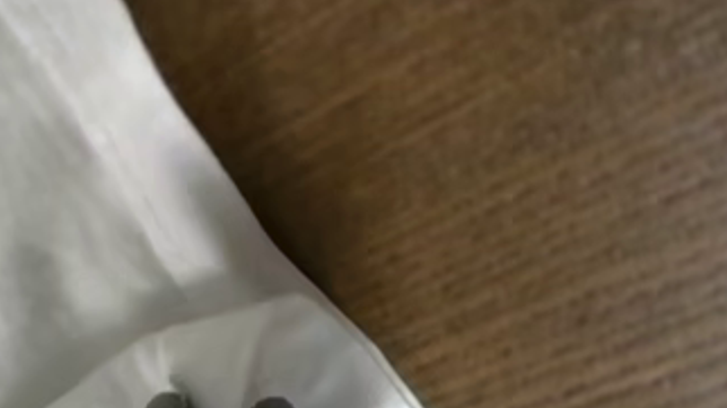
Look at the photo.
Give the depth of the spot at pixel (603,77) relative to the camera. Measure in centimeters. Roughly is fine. ~10 cm
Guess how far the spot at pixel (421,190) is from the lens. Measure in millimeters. ~101 mm
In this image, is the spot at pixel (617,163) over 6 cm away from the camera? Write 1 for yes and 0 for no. 1
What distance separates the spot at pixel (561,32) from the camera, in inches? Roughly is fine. ~4 in
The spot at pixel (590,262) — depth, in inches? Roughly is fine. ~4 in
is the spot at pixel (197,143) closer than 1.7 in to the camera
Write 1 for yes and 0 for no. 0
